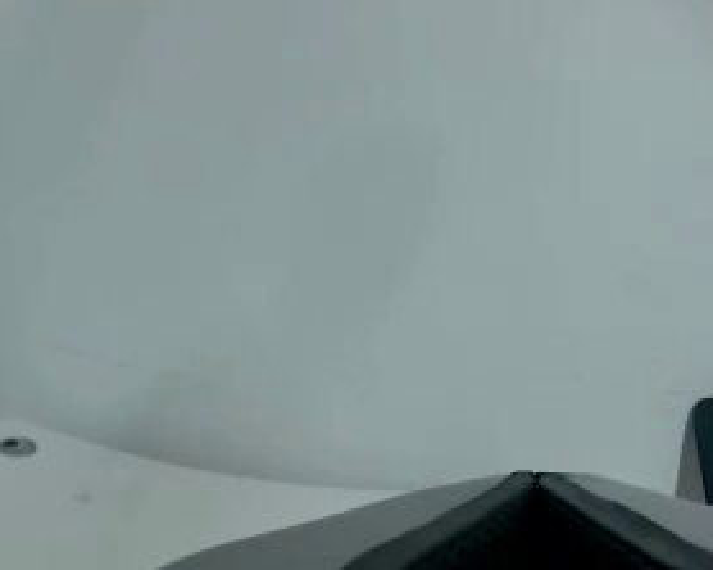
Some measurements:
Input: Camera distance of the surface at <627, 332>, in cm?
Output: approx. 77 centimeters
Input: Camera distance of the surface at <537, 489>, in cm?
Output: approx. 9 centimeters
Input: Camera distance of the surface at <603, 242>, in cm?
Output: approx. 77 centimeters
Input: Camera distance of the surface at <509, 44>, in cm?
Output: approx. 76 centimeters
